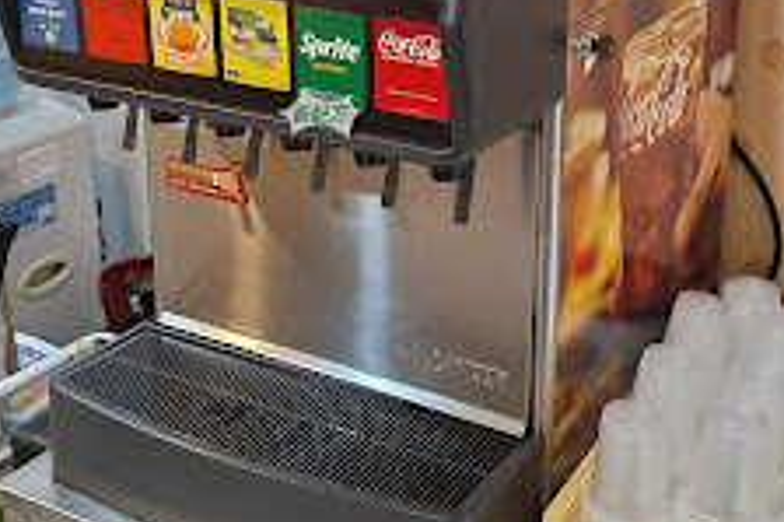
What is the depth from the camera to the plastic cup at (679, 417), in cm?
126.0
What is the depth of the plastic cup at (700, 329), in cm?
136.1
